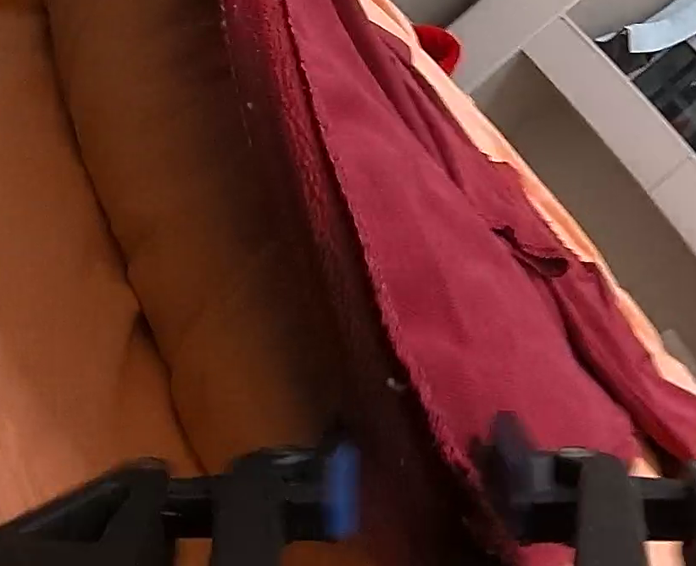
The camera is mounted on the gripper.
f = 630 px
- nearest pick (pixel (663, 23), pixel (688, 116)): pixel (663, 23)
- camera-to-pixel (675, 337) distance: 7.1 feet
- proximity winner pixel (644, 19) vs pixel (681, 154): pixel (681, 154)
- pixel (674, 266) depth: 7.2 feet
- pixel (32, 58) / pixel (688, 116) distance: 9.1 feet
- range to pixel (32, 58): 0.7 feet
